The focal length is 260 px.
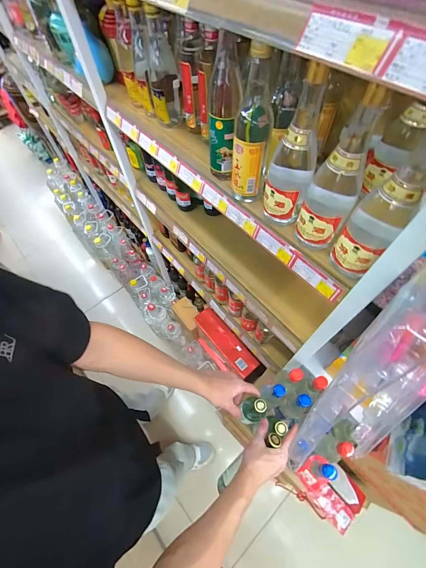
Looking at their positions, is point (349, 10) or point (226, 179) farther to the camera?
point (226, 179)

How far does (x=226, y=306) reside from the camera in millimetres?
1049

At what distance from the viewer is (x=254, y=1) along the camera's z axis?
278 mm

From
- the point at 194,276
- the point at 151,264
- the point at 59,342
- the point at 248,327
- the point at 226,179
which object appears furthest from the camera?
the point at 151,264

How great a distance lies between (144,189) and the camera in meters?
1.00

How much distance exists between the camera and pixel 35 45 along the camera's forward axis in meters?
1.03

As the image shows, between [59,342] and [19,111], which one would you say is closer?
[59,342]

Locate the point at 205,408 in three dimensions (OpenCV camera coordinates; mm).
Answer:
(-47, 747, 1534)

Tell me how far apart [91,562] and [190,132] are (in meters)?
0.83

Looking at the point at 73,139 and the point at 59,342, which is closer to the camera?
the point at 59,342

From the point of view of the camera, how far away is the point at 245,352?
41.95 inches

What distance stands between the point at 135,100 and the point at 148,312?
1052 mm

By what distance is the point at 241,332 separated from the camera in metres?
1.02

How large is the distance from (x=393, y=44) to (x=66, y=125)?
4.914ft

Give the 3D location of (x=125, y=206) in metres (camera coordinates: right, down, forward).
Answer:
(-0.488, -0.434, 1.425)

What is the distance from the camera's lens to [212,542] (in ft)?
1.27

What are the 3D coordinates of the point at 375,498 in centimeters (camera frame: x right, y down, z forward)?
(54.9, 72.6, 86.3)

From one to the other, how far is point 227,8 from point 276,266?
0.57 metres

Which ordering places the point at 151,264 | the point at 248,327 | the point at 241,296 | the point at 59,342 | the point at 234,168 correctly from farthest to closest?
the point at 151,264, the point at 248,327, the point at 241,296, the point at 234,168, the point at 59,342

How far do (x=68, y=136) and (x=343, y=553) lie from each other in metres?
2.66

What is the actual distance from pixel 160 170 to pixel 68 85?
1.368 ft

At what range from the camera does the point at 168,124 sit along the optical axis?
2.249 ft

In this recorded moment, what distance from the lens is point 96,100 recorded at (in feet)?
2.55
